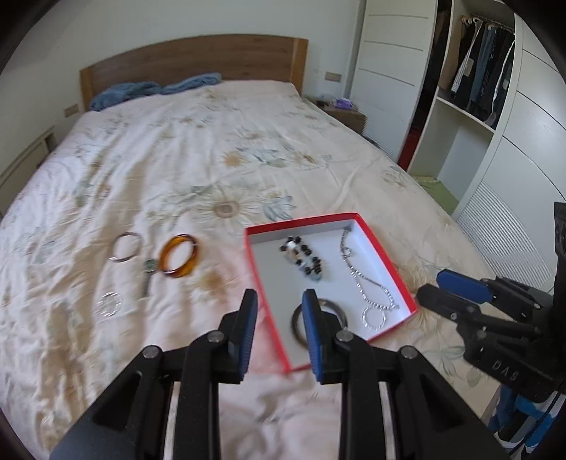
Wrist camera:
Operator: So how far away from us is the floral bed cover at [219, 170] in this picture? A rough figure will do. Say it as you would aloud.
Robot: Forty-nine centimetres.
Operator: Estimate the distance from the camera to the red-rimmed box at [300, 222]. A rough figure will do. Say it as you would aloud.
Robot: Thirty-five centimetres.
Operator: Estimate the distance from the camera to the nightstand at [345, 113]. A rough figure will do. Say it as you would aloud.
Robot: One hundred fifty centimetres.
Operator: How far does the red-rimmed box at [300, 222] sit from the spot at pixel [300, 301]? A rough figure will do. Say it as you would aloud.
Robot: Twelve centimetres.
Operator: Checking: how far is the blue blanket at [141, 90] from my camera right now? A rough figure will do. Say it as you would aloud.
Robot: Ninety-four centimetres.
Operator: depth from camera for the spot at pixel [415, 150]
A rough figure will do. Say it as you would aloud.
Robot: One hundred thirty-one centimetres.
Operator: What distance is the spot at pixel [131, 199] from the camera at? A rough figure will do. Say it as you would aloud.
Robot: Thirty-nine centimetres.
Operator: please estimate depth for the spot at pixel [300, 301]
A rough figure will do. Say it as you would aloud.
Robot: Twenty-nine centimetres.
